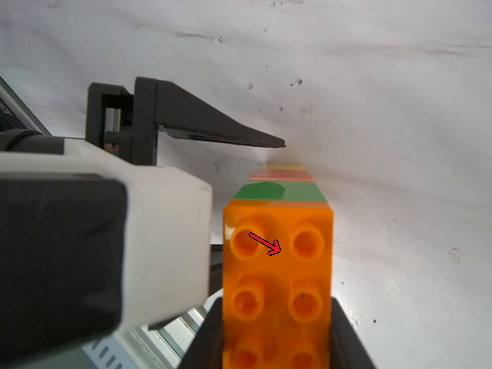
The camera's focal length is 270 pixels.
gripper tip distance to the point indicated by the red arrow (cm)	3.4
